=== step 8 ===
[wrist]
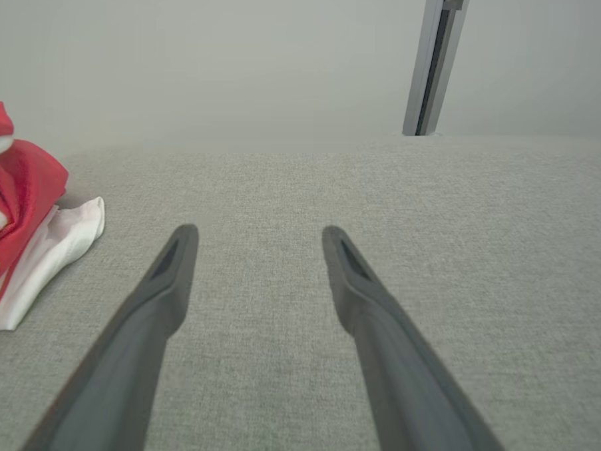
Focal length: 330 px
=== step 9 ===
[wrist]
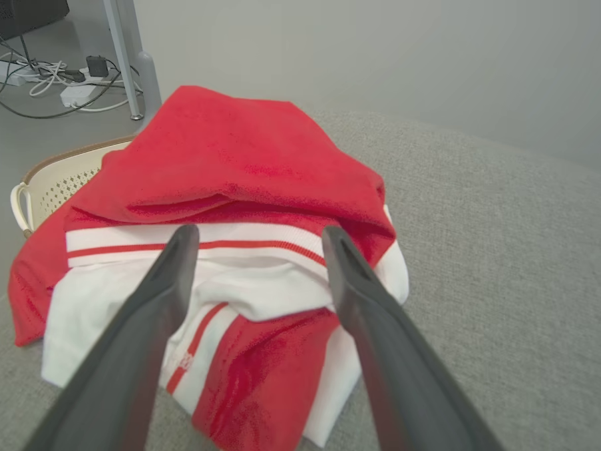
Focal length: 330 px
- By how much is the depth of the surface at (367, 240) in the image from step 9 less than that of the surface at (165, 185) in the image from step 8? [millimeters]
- 158 mm
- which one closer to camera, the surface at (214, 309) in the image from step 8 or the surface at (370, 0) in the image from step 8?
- the surface at (214, 309) in the image from step 8
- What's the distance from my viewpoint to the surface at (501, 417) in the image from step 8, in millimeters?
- 151 mm
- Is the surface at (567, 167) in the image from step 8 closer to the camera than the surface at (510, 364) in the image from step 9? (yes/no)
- no
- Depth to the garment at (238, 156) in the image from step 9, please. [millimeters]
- 161 mm
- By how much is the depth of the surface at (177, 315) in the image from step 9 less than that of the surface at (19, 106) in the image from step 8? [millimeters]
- 551 mm
